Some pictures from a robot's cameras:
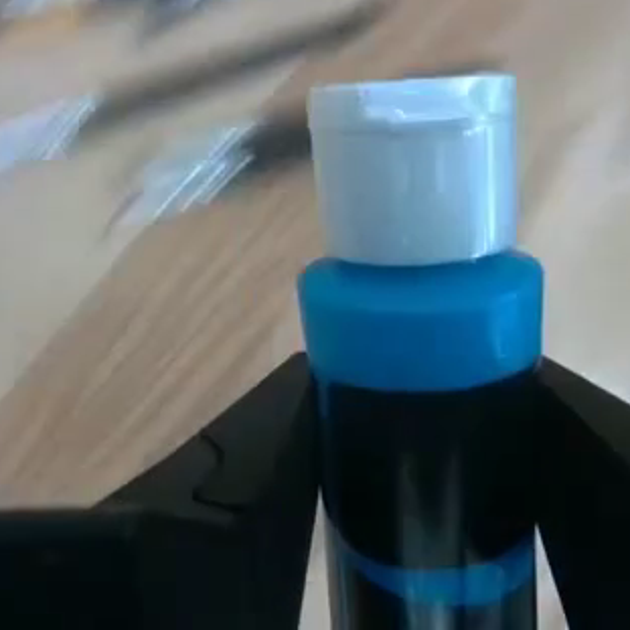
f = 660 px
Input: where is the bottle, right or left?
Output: right
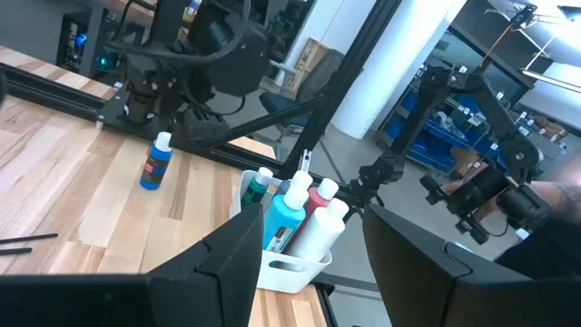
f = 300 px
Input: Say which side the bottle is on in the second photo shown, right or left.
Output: left
